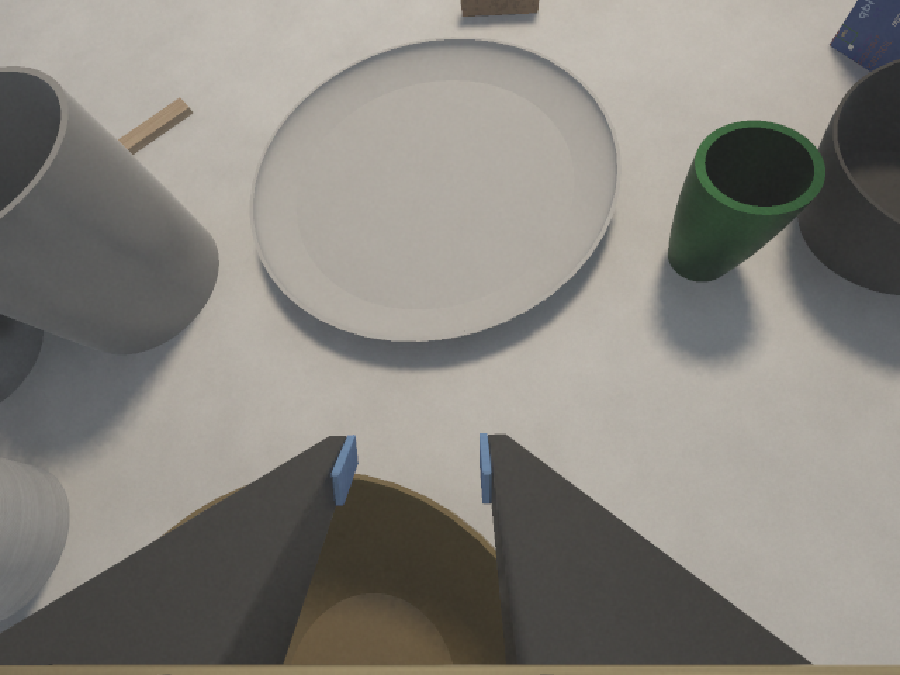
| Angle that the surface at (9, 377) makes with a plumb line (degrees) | 8 |
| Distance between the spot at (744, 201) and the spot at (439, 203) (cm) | 15 |
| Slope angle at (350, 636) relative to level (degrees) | 0 |
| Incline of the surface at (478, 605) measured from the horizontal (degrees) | 45 |
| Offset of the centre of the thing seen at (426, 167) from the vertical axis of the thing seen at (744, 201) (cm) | 15 |
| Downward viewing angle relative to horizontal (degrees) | 67 |
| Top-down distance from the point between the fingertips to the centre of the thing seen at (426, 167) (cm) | 17 |
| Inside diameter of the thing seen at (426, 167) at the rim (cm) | 21 |
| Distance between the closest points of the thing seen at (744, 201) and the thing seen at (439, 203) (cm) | 3 |
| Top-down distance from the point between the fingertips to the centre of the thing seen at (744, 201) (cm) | 16 |
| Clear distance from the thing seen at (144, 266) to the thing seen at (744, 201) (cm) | 24 |
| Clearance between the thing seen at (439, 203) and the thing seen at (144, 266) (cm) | 3 |
